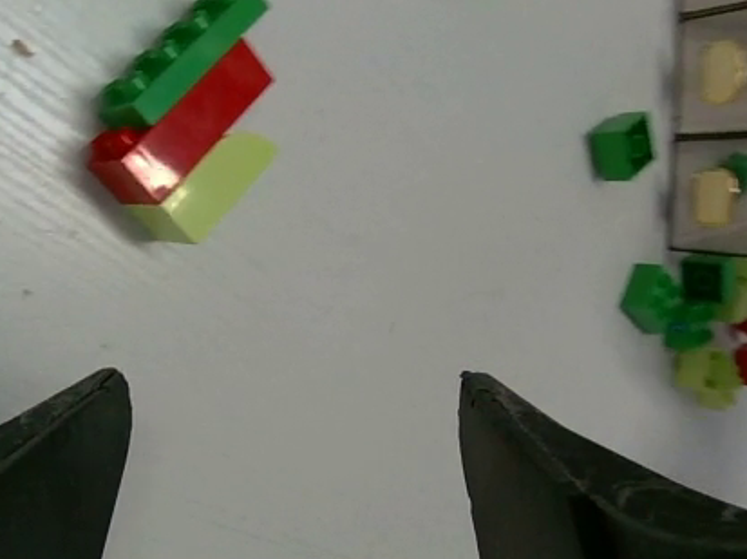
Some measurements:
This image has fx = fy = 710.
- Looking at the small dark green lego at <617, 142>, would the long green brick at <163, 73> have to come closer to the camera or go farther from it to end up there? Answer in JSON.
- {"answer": "farther"}
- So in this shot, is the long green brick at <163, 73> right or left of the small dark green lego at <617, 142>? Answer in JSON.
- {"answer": "left"}
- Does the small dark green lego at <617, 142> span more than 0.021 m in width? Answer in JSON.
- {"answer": true}
